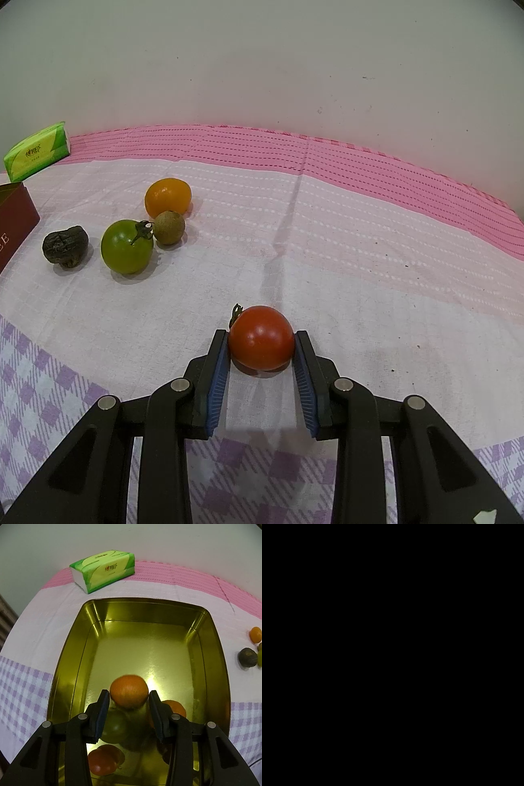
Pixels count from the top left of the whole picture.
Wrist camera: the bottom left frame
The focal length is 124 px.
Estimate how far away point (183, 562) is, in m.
0.267
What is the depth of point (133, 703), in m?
0.102
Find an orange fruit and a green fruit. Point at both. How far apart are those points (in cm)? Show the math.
Orange fruit: at (128, 690), depth ≈ 10.1 cm
Green fruit: at (116, 727), depth ≈ 10.3 cm
Offset in the image plane ≈ 3.9 cm
Depth offset = 10.3 - 10.1 = 0.2 cm
Distance = √(offset in the image plane² + depth offset²) = √(3.9² + 0.2²) = 3.9 cm
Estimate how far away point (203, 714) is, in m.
0.125
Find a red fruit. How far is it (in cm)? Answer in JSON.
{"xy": [101, 761], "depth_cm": 9.1}
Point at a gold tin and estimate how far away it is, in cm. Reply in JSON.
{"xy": [217, 653], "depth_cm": 11.4}
